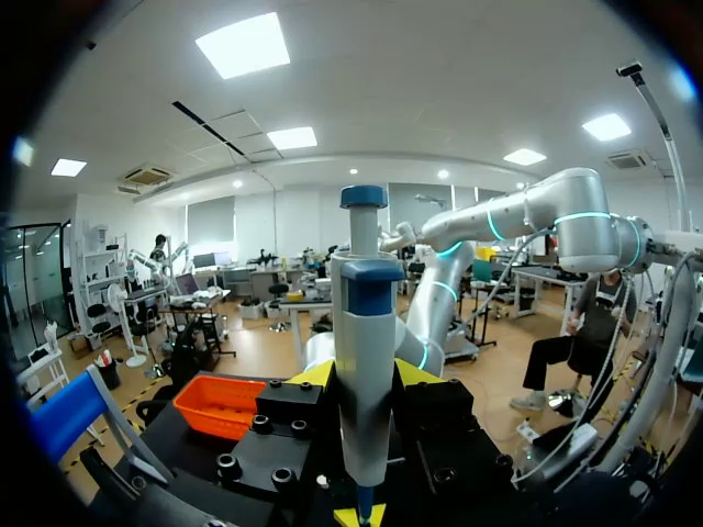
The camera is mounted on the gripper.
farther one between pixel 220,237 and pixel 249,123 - Pixel 220,237.
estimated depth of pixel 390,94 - 1.78 m.
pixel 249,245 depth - 4.78 m.
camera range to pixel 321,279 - 2.10 m.
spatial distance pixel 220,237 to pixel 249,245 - 0.85 m.
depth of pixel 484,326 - 2.25 m.
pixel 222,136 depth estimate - 2.14 m.
